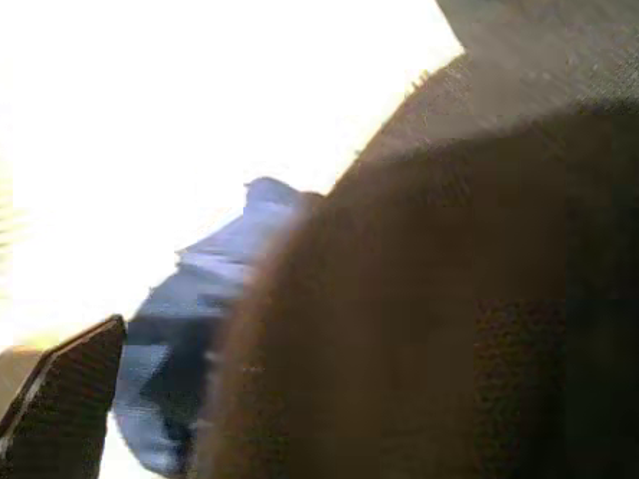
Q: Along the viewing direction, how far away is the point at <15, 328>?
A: 0.175 m
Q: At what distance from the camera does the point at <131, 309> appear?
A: 0.181 m
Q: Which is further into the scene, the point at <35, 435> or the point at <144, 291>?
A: the point at <144, 291>
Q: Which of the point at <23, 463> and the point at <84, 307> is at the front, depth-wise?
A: the point at <23, 463>
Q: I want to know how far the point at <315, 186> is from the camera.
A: 0.207 m
